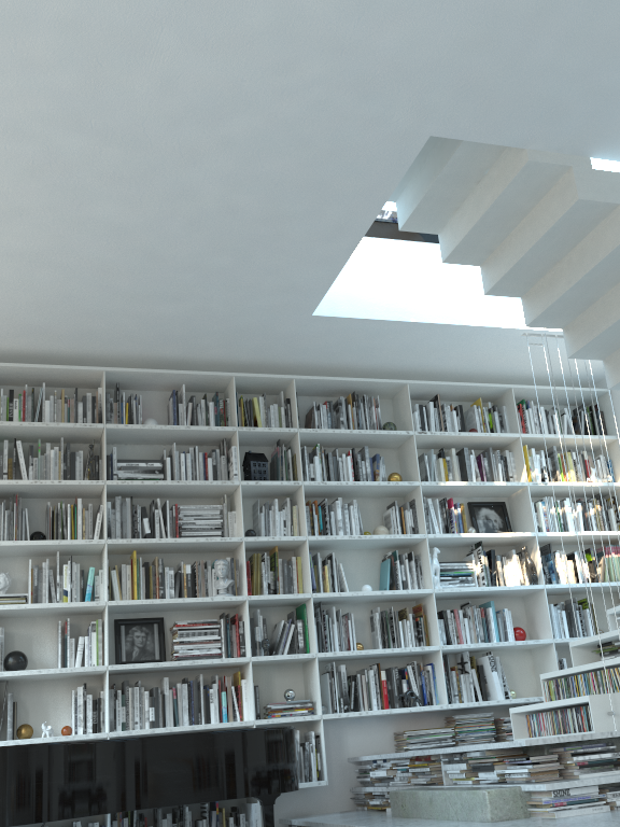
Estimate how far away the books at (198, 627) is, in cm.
589.6
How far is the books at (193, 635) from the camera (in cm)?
588.3
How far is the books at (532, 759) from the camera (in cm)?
423.3
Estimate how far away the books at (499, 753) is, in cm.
448.0
